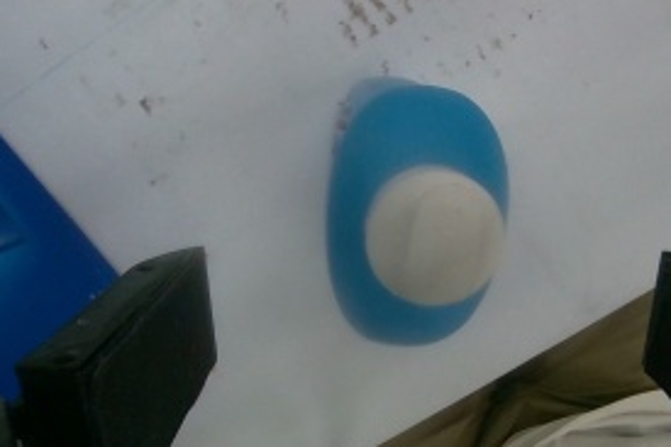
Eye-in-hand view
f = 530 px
Query: The white cap width? (in cm) Just the number.
Result: 3.1
Query: Need depth of the white cap from the camera. (in cm) Just the number.
Result: 11.6
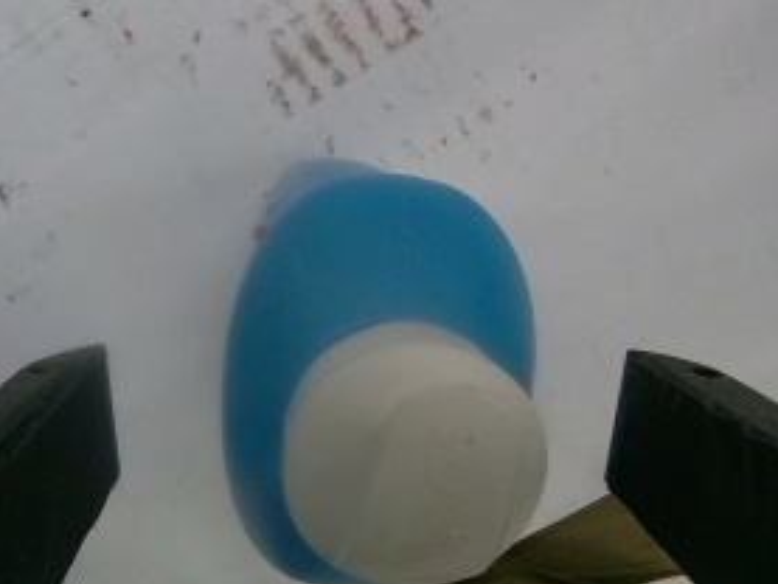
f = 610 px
Query: Need depth of the white cap from the camera. (in cm) Just the number.
Result: 6.5
